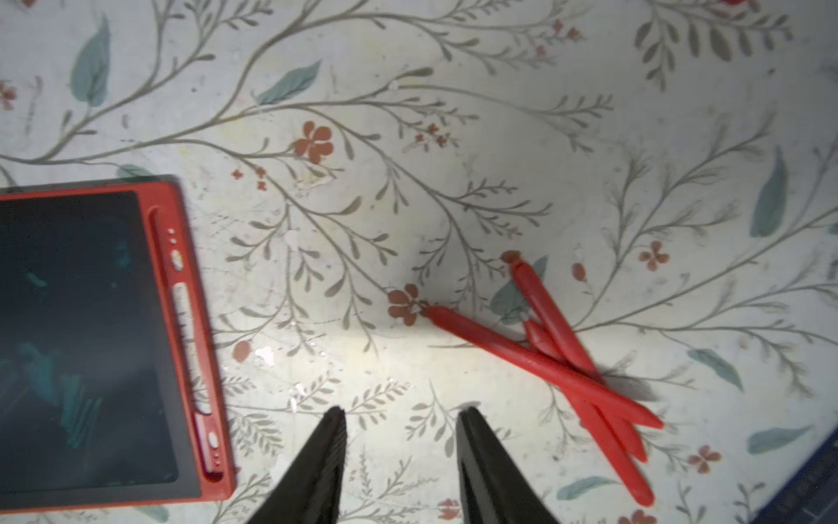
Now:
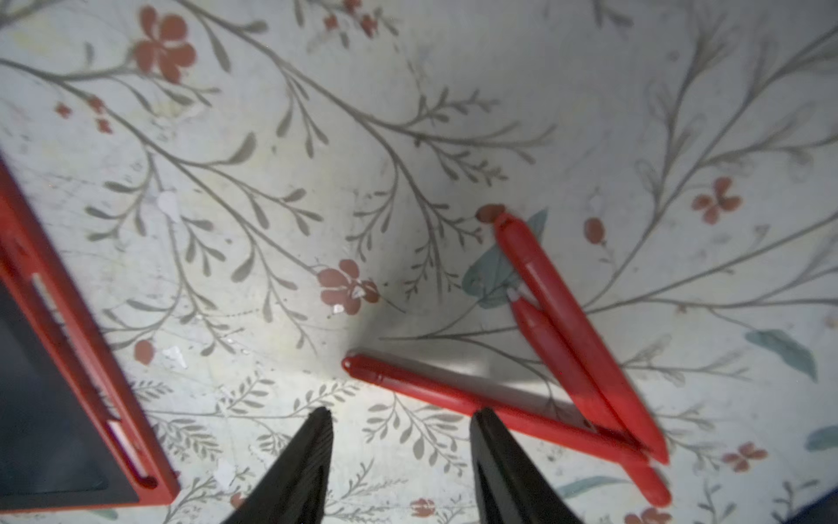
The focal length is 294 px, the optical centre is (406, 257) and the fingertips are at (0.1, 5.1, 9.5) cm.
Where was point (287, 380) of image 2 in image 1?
[351, 379]
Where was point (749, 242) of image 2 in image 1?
[678, 284]
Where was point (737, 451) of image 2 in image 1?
[698, 453]
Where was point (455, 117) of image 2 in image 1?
[490, 195]
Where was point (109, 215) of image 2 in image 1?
[247, 244]
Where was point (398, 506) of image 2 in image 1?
[427, 507]
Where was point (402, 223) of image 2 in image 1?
[451, 260]
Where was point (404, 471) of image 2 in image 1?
[435, 469]
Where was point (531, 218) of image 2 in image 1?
[536, 261]
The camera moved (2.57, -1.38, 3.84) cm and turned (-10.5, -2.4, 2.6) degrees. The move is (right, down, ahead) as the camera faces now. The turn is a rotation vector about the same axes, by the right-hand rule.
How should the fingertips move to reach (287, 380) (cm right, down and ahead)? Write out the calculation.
Same point in image 1: (351, 379)
Lens distortion: small
Corrected for the turn = (351, 379) rotated by (10.5, 2.4, -2.6) degrees = (370, 321)
Shift in x = 370 - 287 = 83 px
Pixels from centre = 370 - 406 = -36 px
Depth = (focal length × move right - pixels from centre × move ahead) / shift = (294 × 2.57 - (-36) × 3.84) / 83 = (755.58 - (-138.24)) / 83 = 893.82 / 83 = 10.8 cm
Right of the camera ≈ -4.4 cm
Down from the camera ≈ 4.2 cm
Offset = (right, down, depth) - fingertips = (-4.4, 4.2, 10.8) - (0.1, 5.1, 9.5) = (-4.5, -0.9, 1.3) cm
Is that point where the fingertips would close? maybe
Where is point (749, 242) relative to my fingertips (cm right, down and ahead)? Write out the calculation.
Same point in image 1: (678, 284)
Lens distortion: small
Corrected for the turn = (678, 284) rotated by (10.5, 2.4, -2.6) degrees = (703, 217)
Shift in x = 703 - 749 = -46 px
Pixels from centre = 703 - 406 = 297 px
Depth = (focal length × move right - pixels from centre × move ahead) / shift = (294 × 2.57 - 297 × 3.84) / (-46) = (755.58 - 1140.48) / (-46) = -384.9 / (-46) = 8.4 cm
Right of the camera = (x - centre x) × depth / focal length = (749 - 406) × 8.4 / 294 = 9.8 cm
Down from the camera = (y - centre y) × depth / focal length = (242 - 257) × 8.4 / 294 = -0.4 cm
Offset = (right, down, depth) - fingertips = (9.8, -0.4, 8.4) - (0.1, 5.1, 9.5) = (9.7, -5.5, -1.1) cm
Is that point where the fingertips would close? no
